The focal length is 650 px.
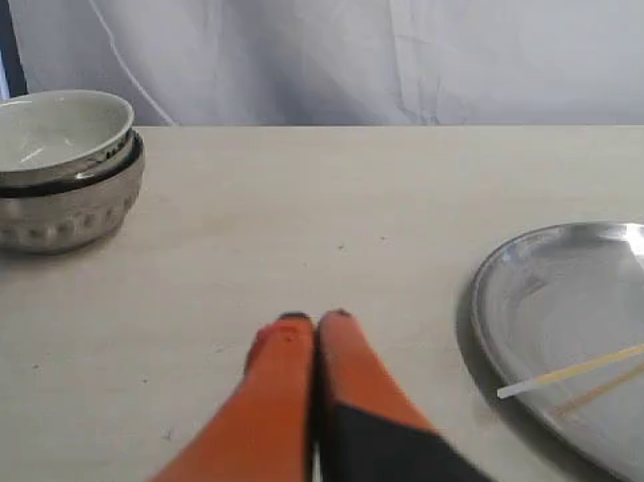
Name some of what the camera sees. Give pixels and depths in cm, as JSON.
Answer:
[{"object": "plate", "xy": [550, 296], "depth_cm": 46.0}]

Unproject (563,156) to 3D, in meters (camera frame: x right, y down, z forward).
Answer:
(0.239, -0.084, 0.654)

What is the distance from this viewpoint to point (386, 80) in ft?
2.363

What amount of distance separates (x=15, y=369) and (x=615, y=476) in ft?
1.055

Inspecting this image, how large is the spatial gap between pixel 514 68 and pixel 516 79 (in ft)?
0.045

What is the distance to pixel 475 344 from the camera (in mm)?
419

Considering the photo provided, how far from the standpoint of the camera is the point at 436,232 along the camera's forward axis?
0.524 m

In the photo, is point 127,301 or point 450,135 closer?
point 127,301

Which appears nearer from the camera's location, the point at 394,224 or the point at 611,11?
the point at 394,224

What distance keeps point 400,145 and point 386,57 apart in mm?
114

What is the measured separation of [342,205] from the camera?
554 millimetres

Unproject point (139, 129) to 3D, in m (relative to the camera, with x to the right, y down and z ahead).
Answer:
(-0.189, -0.115, 0.670)

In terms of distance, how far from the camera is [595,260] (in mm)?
495

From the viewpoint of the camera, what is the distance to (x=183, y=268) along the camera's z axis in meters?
0.470

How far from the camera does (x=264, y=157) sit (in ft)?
2.045

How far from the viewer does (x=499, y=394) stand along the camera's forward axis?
373 mm

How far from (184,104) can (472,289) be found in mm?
426

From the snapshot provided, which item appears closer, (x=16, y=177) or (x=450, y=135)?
(x=16, y=177)
